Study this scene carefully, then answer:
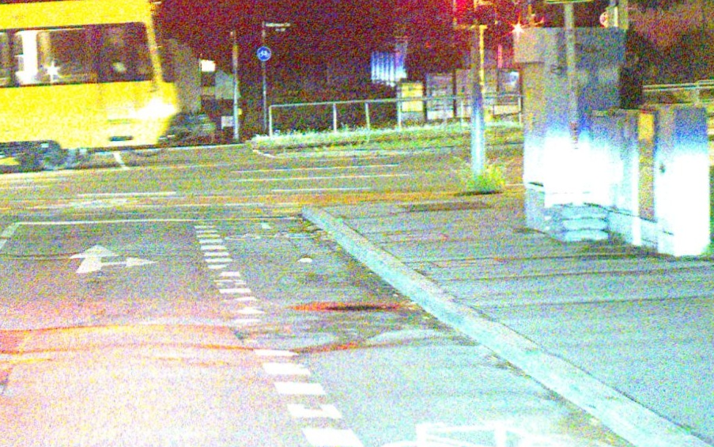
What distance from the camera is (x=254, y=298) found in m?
20.1

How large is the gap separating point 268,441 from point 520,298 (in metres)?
6.25

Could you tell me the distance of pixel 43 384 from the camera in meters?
14.6

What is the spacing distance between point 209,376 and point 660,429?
3.72 metres

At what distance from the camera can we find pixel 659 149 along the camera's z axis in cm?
2289

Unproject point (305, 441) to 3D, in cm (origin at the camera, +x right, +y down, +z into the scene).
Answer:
(-23, 97, 1212)

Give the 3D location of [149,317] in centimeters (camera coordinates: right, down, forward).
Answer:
(-141, 64, 1846)

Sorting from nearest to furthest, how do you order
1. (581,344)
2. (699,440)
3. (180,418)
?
1. (699,440)
2. (180,418)
3. (581,344)

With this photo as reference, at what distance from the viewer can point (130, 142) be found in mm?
54912

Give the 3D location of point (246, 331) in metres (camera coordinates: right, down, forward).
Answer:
(-0.72, 0.70, 17.64)

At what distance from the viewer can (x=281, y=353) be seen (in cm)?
1610

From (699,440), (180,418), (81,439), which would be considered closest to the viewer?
(699,440)

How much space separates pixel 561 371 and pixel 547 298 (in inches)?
157

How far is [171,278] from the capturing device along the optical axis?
22378 millimetres

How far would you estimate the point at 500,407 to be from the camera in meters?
13.1

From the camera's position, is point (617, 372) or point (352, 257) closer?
point (617, 372)

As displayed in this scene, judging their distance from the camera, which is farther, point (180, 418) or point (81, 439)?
point (180, 418)

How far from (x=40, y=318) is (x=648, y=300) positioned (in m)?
4.15

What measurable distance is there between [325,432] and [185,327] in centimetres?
557

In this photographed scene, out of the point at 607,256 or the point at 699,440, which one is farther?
the point at 607,256

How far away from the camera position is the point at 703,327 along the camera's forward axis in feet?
51.8

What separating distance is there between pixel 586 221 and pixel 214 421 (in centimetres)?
1154

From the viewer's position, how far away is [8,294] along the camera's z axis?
2079cm
